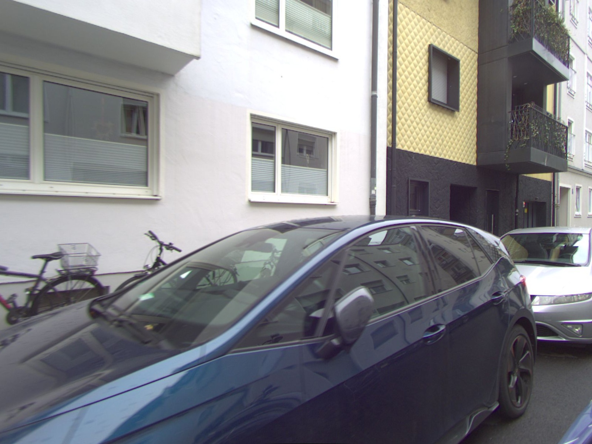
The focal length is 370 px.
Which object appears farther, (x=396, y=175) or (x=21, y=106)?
(x=396, y=175)

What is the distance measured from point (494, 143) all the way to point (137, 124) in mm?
9422

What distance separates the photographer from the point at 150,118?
16.4 feet

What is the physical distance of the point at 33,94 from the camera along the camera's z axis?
4.21 metres

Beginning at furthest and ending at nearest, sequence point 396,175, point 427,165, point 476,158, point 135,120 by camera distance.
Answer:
point 476,158, point 427,165, point 396,175, point 135,120

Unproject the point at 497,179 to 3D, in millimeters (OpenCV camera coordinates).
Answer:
(6488, -1311, 11593)

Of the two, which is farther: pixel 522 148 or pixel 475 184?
pixel 475 184

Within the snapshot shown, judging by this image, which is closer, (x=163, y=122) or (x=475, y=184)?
(x=163, y=122)

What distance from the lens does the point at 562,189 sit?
680 inches

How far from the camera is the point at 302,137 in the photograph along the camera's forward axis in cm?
881

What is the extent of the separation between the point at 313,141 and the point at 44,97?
6001 millimetres

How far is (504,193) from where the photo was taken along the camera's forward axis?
468 inches

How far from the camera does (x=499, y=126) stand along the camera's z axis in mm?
10272

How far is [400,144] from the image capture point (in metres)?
8.29

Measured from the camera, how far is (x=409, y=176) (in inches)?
339

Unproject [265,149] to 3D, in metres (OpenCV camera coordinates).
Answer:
(-0.85, -2.01, 10.57)

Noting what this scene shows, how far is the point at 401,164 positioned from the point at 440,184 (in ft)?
5.77

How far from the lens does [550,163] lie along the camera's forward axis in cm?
1051

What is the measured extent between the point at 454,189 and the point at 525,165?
2148 mm

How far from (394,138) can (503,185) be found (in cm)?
616

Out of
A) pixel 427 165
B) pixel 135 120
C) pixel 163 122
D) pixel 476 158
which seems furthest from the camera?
pixel 476 158

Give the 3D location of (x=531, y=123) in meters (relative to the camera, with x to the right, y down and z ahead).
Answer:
(6.37, -2.55, 9.65)

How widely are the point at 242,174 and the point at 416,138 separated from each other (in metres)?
4.91
